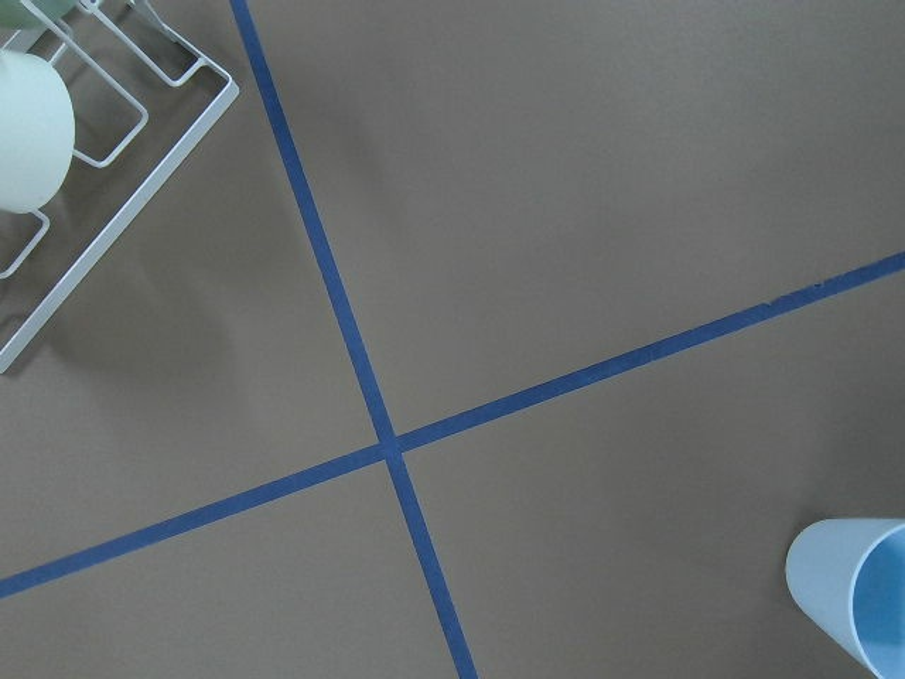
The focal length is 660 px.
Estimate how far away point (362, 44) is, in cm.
40.8
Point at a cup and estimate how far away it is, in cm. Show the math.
Pixel: (843, 562)
Edge pixels: (845, 519), (845, 650)
Apparent size = 650 − 519 = 131 px
True size ≈ 6.3 cm
Depth = focal length × true size ÷ apparent size = 660 × 6.3 ÷ 131 = 31.7 cm
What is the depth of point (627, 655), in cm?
36.1
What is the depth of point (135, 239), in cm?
39.7
